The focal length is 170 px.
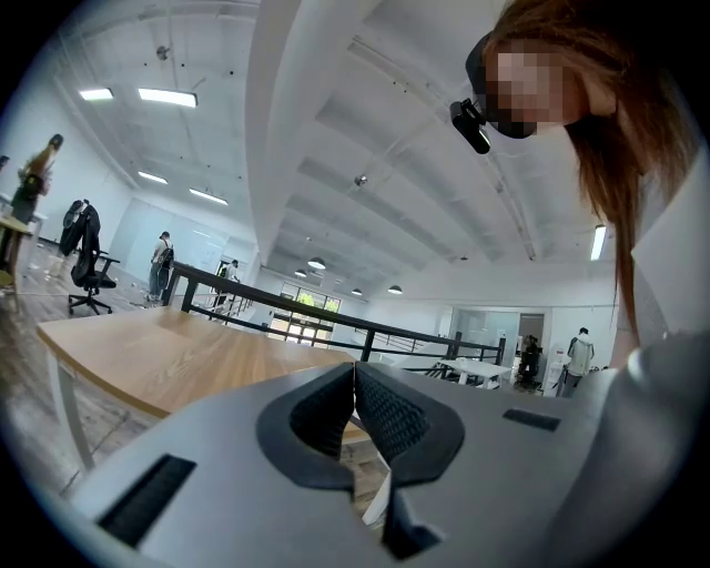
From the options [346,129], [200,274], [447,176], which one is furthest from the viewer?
[447,176]

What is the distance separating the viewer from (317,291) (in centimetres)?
713.8

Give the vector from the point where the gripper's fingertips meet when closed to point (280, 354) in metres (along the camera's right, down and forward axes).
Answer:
(-0.381, 0.311, 0.649)

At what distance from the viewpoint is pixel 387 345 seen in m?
7.063

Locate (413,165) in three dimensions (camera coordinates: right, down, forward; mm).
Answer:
(1066, -2123, 2621)

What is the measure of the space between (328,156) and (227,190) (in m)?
3.940

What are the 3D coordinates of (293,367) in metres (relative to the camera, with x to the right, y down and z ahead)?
(-0.263, 0.369, 0.647)

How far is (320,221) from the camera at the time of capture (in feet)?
16.986

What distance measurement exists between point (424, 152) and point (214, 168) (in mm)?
5325

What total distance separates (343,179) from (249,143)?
2.662 meters

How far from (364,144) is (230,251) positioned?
5.363 meters

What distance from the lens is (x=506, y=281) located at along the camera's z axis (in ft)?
13.617

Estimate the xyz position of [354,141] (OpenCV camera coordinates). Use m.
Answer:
(-0.008, -2.307, 2.282)

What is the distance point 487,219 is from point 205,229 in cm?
831.2

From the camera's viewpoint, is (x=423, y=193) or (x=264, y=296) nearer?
(x=264, y=296)

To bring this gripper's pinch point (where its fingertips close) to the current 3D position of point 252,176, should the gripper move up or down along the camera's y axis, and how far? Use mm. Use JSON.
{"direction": "up", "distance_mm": 1292}

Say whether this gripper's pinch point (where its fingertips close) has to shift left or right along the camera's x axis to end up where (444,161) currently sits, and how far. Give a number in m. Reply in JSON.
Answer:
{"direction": "right", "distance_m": 1.514}

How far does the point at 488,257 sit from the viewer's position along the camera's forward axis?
173.98 inches

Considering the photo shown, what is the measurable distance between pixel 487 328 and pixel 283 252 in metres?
8.807

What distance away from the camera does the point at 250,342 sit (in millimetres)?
771

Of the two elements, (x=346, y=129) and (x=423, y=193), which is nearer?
(x=346, y=129)

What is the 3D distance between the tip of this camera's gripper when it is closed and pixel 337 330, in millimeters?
6852

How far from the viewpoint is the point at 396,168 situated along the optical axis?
2.651 m

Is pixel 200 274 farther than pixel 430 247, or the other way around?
pixel 430 247

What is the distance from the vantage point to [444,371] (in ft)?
6.858

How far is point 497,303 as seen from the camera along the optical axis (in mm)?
4217

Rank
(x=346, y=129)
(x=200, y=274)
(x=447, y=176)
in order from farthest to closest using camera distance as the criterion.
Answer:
(x=447, y=176) > (x=346, y=129) > (x=200, y=274)
